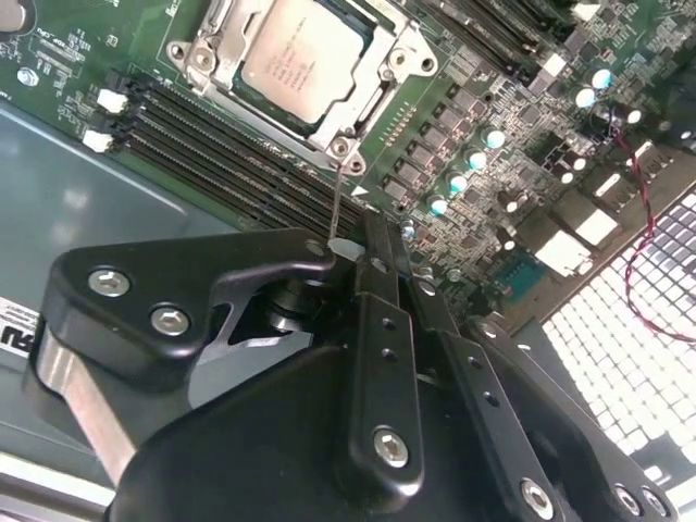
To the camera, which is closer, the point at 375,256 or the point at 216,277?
the point at 216,277

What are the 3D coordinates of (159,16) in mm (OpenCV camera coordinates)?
(-80, -103, 182)

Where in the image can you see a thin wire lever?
(337,199)

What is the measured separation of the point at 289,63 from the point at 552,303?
17.1 centimetres

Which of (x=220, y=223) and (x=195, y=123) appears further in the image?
(x=220, y=223)

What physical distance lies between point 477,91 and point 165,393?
18.5cm

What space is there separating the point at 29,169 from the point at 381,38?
0.580 feet

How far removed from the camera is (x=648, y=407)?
6.08 inches

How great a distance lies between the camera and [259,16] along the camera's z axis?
0.576 ft

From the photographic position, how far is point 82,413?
70mm

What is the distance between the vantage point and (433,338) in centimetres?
10.1

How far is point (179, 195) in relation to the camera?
22.2 cm

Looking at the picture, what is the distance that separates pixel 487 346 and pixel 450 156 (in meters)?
0.126

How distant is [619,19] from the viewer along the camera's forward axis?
18.2cm

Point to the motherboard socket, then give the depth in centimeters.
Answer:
(206, 60), 18.5 centimeters

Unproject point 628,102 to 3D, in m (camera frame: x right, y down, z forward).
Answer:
(0.132, -0.073, 0.199)

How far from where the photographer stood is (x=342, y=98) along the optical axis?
192 millimetres

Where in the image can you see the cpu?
[300,56]

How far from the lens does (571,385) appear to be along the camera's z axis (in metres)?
0.186

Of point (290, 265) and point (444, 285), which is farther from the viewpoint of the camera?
point (444, 285)
